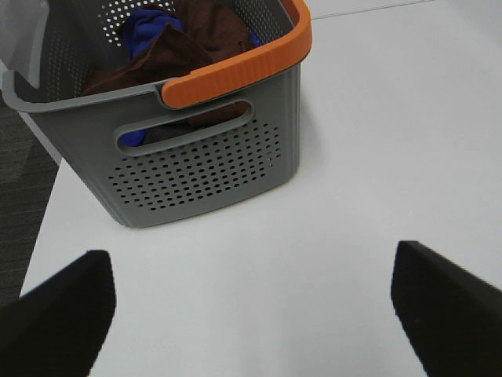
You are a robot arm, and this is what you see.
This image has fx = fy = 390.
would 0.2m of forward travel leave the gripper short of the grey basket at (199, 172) Yes.
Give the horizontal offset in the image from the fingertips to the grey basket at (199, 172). 0.046m left.
